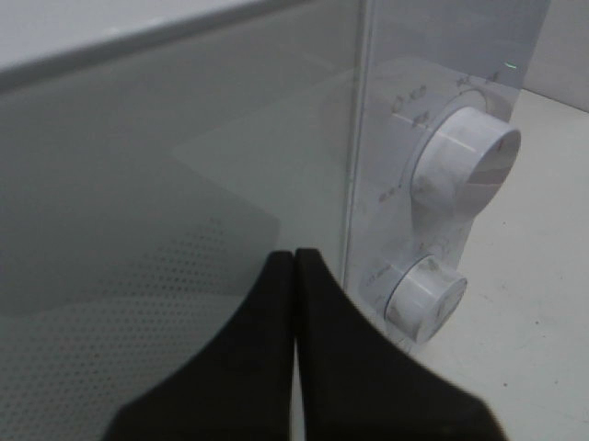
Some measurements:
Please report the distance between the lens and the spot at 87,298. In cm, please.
Somewhere near 9cm.
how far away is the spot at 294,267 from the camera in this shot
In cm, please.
11cm or so.
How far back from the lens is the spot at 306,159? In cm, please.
Depth: 11cm.
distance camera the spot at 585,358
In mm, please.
Approximately 302mm.
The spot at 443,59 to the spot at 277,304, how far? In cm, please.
My estimate is 9cm.
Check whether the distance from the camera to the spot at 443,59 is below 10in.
Yes.
